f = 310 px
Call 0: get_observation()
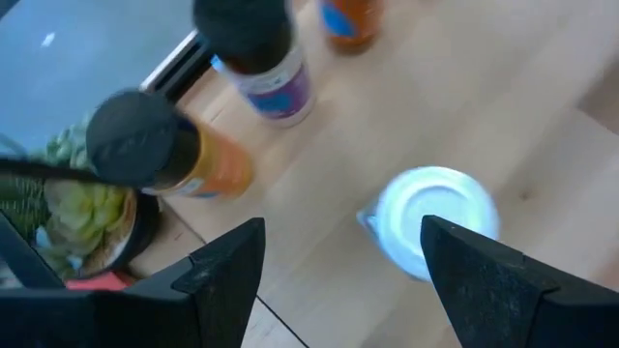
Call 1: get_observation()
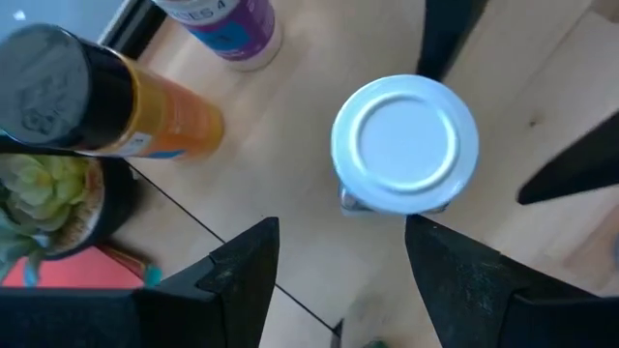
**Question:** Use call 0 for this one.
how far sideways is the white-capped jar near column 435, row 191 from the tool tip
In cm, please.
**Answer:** Right 3.8 cm.

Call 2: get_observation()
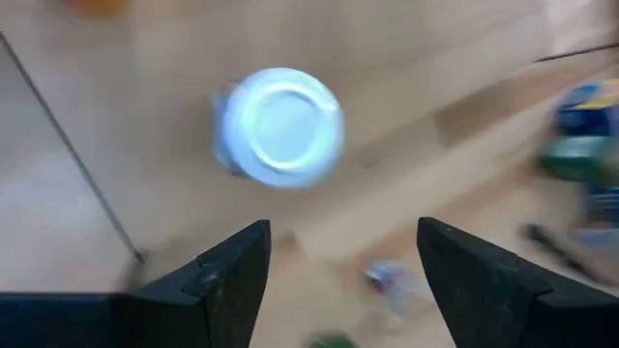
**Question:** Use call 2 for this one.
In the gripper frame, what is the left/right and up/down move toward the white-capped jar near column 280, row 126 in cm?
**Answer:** Left 2.1 cm / up 3.4 cm.

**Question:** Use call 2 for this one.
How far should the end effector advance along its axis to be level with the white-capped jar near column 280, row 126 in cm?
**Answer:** Approximately 1.7 cm.

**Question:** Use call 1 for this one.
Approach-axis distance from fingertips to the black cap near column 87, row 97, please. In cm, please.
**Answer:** Approximately 1.5 cm.

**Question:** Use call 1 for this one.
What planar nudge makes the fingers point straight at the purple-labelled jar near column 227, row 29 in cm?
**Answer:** Left 5.2 cm / up 7.1 cm.

